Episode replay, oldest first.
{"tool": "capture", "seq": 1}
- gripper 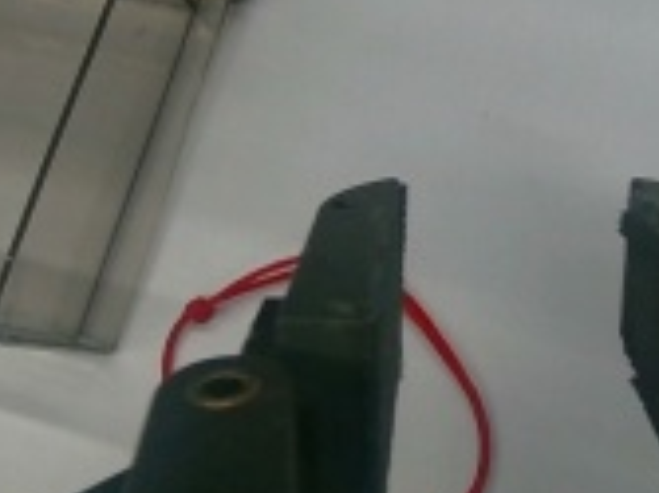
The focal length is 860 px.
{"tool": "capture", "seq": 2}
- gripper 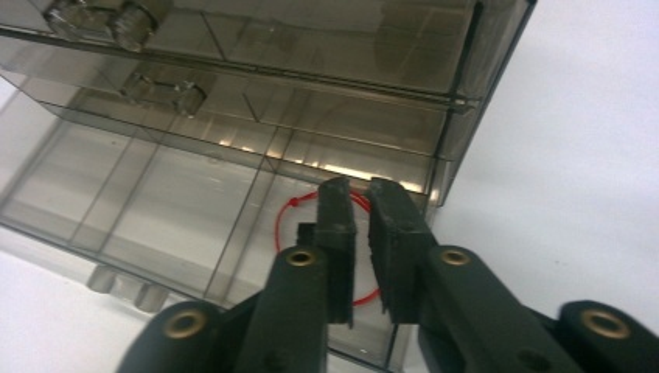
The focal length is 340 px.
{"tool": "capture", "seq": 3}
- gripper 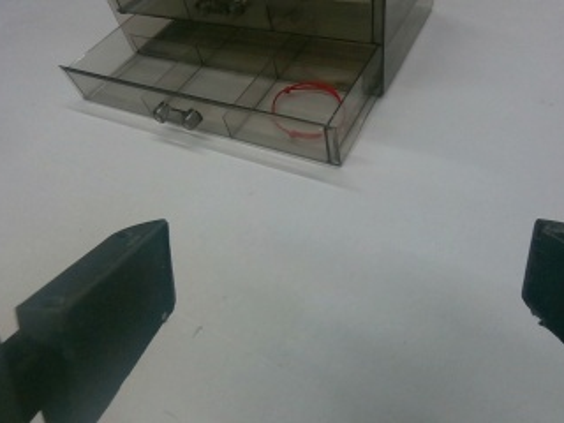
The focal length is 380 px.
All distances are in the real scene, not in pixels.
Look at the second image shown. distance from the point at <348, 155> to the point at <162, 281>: 4.2 inches
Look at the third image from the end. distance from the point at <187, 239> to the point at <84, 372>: 1.1 inches
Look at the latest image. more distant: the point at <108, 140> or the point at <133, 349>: The point at <108, 140>
